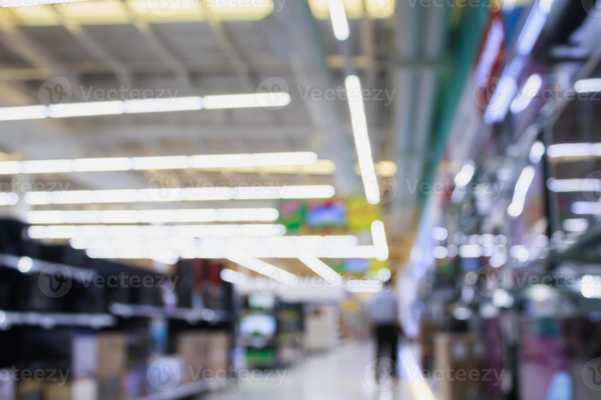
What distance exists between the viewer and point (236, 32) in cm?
743

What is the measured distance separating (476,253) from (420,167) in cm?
619

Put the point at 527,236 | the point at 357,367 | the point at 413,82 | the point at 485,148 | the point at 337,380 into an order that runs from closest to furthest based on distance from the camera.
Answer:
the point at 527,236
the point at 485,148
the point at 413,82
the point at 337,380
the point at 357,367

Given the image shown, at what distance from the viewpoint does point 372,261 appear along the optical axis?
1580 centimetres

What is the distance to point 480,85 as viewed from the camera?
478 centimetres

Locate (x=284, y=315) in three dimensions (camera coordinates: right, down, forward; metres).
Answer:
(-0.45, 3.29, 16.06)

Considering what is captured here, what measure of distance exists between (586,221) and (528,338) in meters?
1.68

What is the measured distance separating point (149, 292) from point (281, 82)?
12.4 ft

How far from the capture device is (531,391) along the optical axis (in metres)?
3.61

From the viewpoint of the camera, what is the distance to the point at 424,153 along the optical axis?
10977 mm

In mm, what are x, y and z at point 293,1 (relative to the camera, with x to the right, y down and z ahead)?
(-64, -1769, 5012)

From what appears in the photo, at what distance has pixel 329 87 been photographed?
746 cm

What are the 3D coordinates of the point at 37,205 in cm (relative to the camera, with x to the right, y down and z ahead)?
(-805, 16, 1728)

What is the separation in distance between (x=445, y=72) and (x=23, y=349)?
5492mm

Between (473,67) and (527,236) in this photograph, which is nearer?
(527,236)

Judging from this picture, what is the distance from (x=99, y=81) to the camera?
9.19 meters

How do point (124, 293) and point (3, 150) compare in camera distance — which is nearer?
point (124, 293)

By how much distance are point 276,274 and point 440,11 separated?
2460 centimetres

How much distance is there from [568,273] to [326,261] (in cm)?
1808

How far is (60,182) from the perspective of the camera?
563 inches

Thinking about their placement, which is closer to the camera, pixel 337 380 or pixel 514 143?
pixel 514 143

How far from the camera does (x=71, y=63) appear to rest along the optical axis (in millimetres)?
8484

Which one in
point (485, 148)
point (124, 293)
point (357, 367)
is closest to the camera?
point (485, 148)
